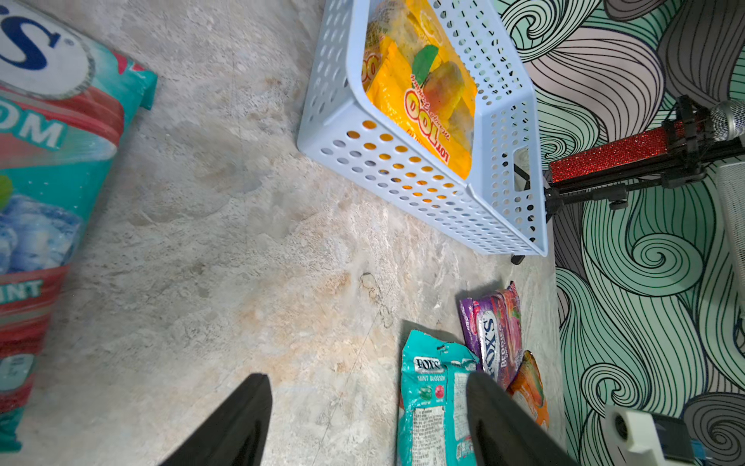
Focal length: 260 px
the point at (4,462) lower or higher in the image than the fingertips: lower
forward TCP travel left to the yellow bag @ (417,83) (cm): 20
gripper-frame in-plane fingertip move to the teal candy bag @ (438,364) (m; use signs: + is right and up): 0.07, -0.15
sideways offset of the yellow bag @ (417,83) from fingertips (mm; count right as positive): 44
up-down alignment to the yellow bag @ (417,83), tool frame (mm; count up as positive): 98
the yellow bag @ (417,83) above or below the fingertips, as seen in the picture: above
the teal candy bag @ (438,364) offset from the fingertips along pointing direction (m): 0.12
